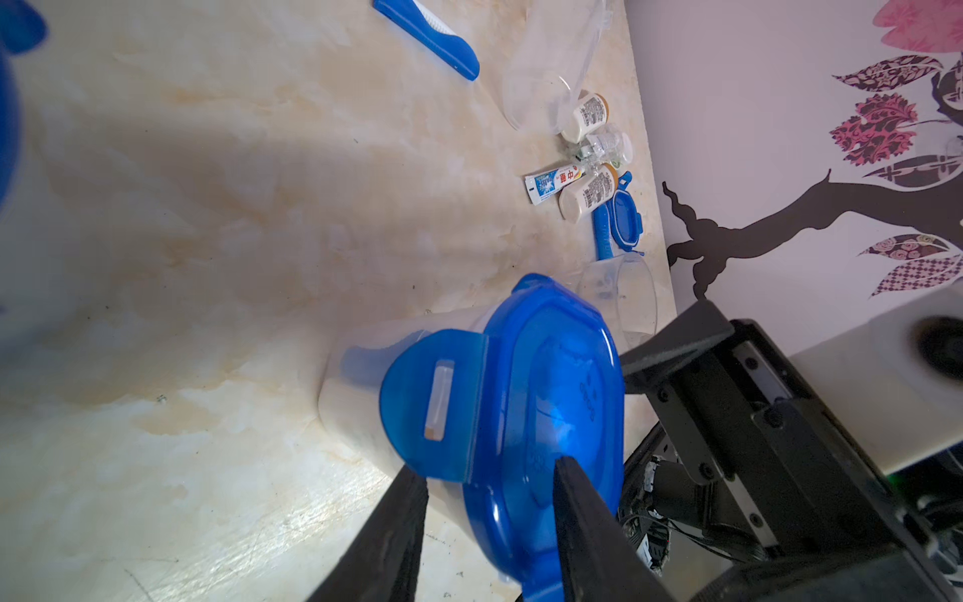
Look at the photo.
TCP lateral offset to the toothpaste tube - right: 6.6 centimetres
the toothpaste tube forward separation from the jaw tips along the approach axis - 30.8 centimetres
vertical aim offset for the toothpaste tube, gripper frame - up: 2.0 centimetres
